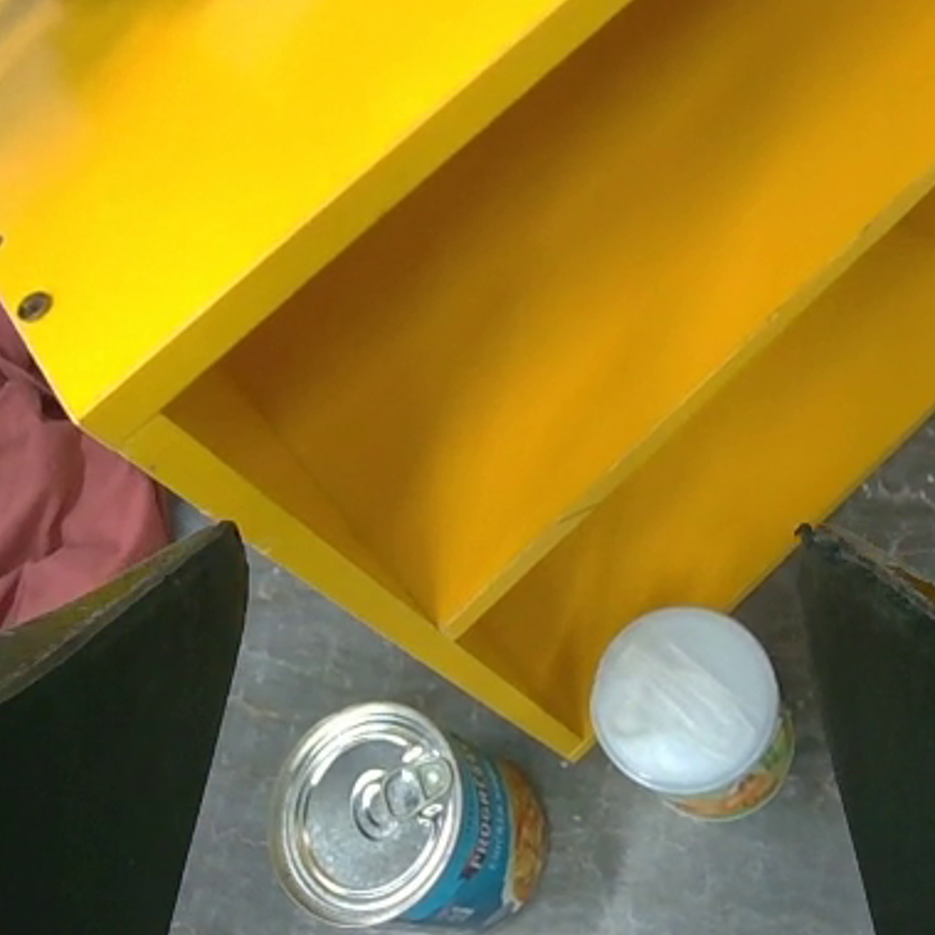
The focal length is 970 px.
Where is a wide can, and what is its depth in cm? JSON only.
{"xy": [398, 827], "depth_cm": 37.4}
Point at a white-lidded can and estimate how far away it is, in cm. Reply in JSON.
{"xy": [689, 714], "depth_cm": 38.0}
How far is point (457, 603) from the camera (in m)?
0.319
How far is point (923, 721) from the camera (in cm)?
10.2
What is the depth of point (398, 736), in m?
0.389
